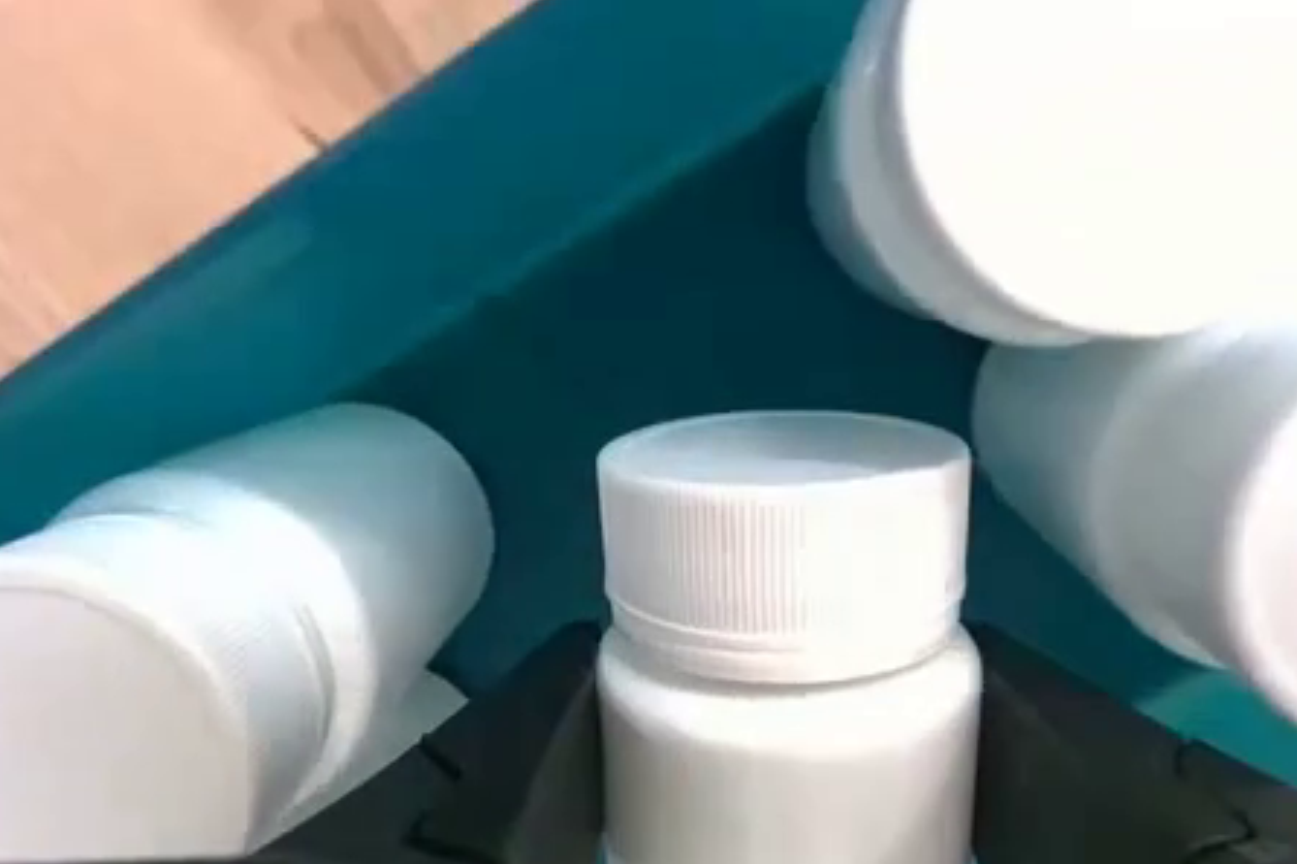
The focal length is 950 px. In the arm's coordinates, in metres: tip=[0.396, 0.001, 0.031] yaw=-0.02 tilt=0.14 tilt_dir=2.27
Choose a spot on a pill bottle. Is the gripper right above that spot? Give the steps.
Pill bottle: pixel (786, 664)
Where the gripper would land: (799, 671)
Error right in the image ≈ -0.001 m
Error up in the image ≈ 0.013 m
Image right, in the arm's axes = (cos(yaw), sin(yaw)) = (cos(-0.02), sin(-0.02)) = (1.000, -0.020)
Image up, in the arm's axes = (-sin(yaw), cos(yaw)) = (0.020, 1.000)
Move = error right × image right + error up × image up = -0.001 × (1.000, -0.020) + 0.013 × (0.020, 1.000) = (-0.001, 0.013) m
Goal = tip + move = (0.396, 0.001) + (-0.001, 0.013) = (0.395, 0.014) m
Distance to move = √((-0.001)² + 0.013²) = 0.013 m
Lined up (within 0.02 m)? 0.013 < 0.02, so yes
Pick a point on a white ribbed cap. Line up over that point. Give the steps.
White ribbed cap: pixel (786, 516)
Where the gripper would land: (799, 671)
Error right in the image ≈ -0.002 m
Error up in the image ≈ 0.026 m
Image right, in the arm's axes = (cos(yaw), sin(yaw)) = (cos(-0.02), sin(-0.02)) = (1.000, -0.020)
Image up, in the arm's axes = (-sin(yaw), cos(yaw)) = (0.020, 1.000)
Move = error right × image right + error up × image up = -0.002 × (1.000, -0.020) + 0.026 × (0.020, 1.000) = (-0.001, 0.026) m
Goal = tip + move = (0.396, 0.001) + (-0.001, 0.026) = (0.395, 0.027) m
Distance to move = √((-0.001)² + 0.026²) = 0.026 m
Lined up before moving (within 0.02 m)? 0.026 ≥ 0.02, so no
